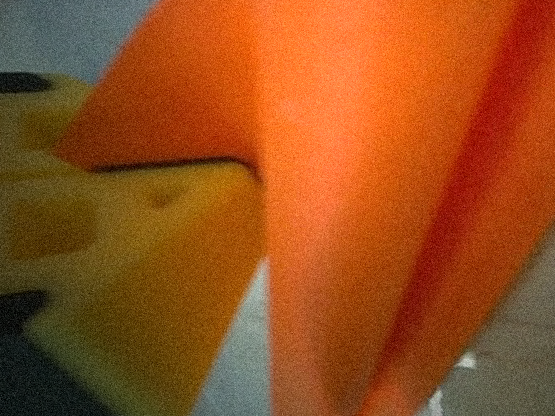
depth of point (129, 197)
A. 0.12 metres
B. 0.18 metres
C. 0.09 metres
C.
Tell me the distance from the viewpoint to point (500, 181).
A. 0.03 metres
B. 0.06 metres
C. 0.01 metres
B.
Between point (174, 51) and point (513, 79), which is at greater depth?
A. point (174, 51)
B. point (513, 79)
A.
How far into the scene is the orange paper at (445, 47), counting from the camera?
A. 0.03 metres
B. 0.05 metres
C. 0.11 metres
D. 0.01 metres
B.
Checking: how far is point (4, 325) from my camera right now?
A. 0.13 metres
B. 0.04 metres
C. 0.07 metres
C.
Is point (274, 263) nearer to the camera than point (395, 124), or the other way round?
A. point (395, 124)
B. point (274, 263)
A.
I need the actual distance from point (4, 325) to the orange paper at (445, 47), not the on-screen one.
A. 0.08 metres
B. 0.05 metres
B.
